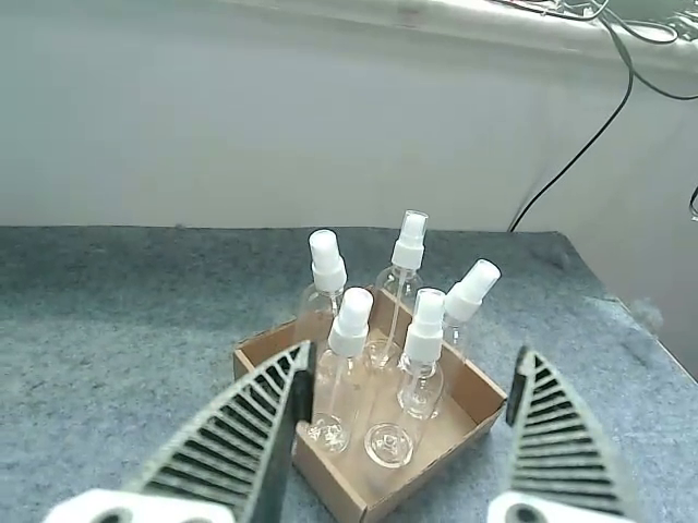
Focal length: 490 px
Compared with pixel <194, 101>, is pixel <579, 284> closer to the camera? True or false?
false

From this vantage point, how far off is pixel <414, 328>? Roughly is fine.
12 in

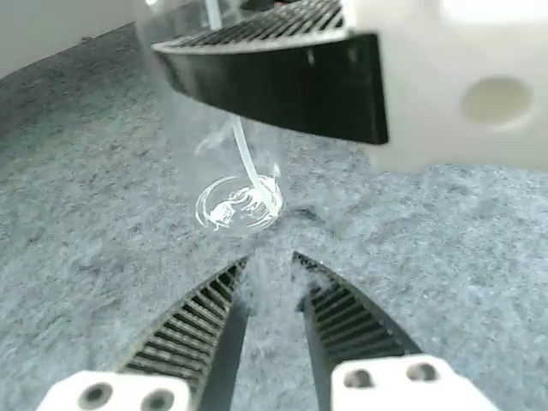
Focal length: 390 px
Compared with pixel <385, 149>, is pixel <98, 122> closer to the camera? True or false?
false

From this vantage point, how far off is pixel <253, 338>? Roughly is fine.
8 in

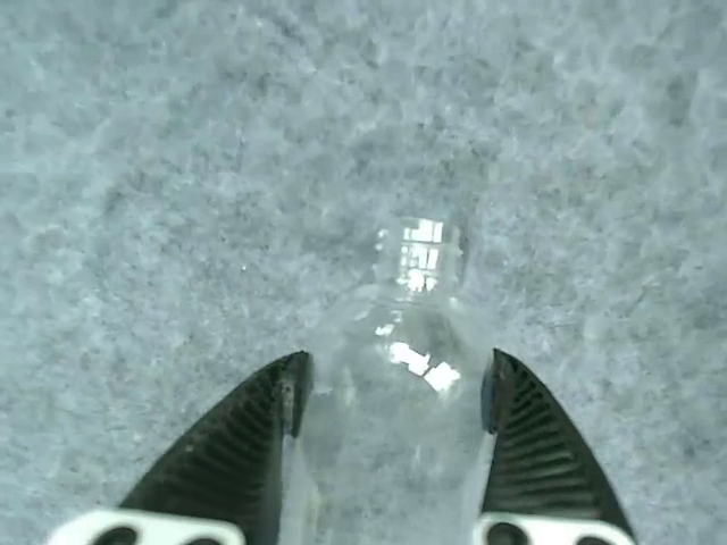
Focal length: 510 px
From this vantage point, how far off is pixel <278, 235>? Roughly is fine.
5 in

